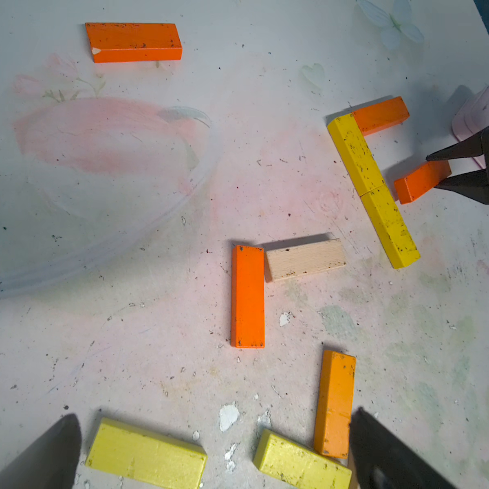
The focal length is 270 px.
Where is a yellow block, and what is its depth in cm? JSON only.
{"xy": [143, 455], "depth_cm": 21.1}
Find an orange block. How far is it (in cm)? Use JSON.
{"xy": [118, 41], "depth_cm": 26.4}
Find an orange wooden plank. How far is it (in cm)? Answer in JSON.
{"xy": [415, 186], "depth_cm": 31.7}
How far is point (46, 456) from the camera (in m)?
0.074
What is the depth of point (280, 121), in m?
0.313
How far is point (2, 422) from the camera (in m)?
0.203
